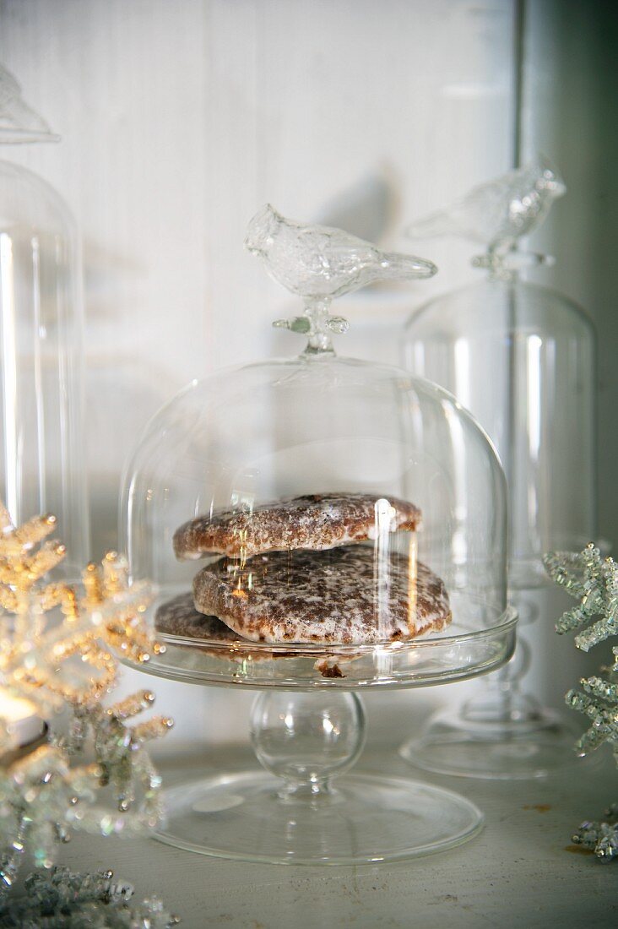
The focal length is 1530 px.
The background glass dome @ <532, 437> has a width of 10.7 cm.
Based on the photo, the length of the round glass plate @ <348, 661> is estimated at 14.4 cm.
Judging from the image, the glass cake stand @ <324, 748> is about 17.0 cm long.
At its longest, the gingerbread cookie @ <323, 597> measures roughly 9.8 cm.
